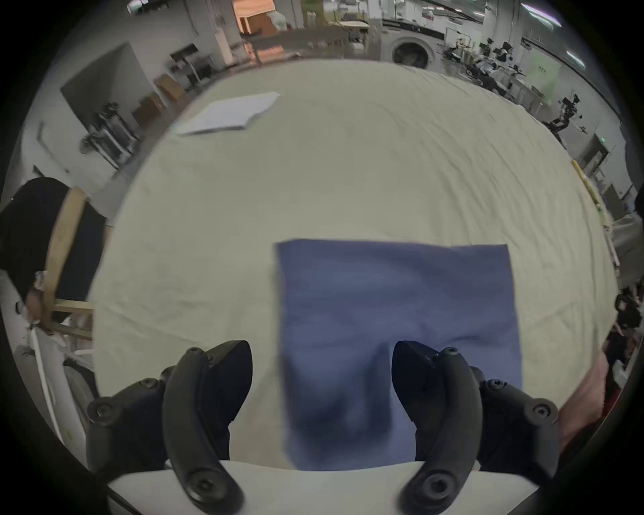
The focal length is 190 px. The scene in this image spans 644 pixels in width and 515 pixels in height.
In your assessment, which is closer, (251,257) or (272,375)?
(272,375)

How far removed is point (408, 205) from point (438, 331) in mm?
137

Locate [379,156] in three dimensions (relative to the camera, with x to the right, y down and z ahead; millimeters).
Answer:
(76, -136, 224)

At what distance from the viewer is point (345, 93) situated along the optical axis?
1.018ft

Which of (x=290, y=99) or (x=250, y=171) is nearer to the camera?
(x=250, y=171)

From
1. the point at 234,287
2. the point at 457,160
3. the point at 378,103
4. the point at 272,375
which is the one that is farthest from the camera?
the point at 378,103

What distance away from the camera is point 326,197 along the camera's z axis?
20.3 centimetres

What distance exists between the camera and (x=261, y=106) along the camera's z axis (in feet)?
0.985

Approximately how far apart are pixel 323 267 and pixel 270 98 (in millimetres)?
416

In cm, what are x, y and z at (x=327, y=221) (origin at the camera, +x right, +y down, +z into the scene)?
(0.5, -3.8, 19.3)

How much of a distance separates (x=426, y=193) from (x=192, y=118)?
591 mm

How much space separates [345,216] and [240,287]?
0.129 metres

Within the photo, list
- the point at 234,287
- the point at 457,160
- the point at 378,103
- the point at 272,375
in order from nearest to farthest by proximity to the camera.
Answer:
the point at 272,375
the point at 234,287
the point at 457,160
the point at 378,103

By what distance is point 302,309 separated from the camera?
6.17 inches

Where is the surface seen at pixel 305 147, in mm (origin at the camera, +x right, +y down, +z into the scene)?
(-25, -155, 237)

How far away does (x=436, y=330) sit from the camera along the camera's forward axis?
146 millimetres

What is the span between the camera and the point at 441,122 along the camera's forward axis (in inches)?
10.37

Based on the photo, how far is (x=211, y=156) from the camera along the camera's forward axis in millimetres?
254

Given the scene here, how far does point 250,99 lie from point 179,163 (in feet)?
0.761

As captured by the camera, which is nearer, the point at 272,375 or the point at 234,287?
the point at 272,375

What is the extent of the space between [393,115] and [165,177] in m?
0.440

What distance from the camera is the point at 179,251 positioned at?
7.68 inches

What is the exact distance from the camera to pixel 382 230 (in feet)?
0.608
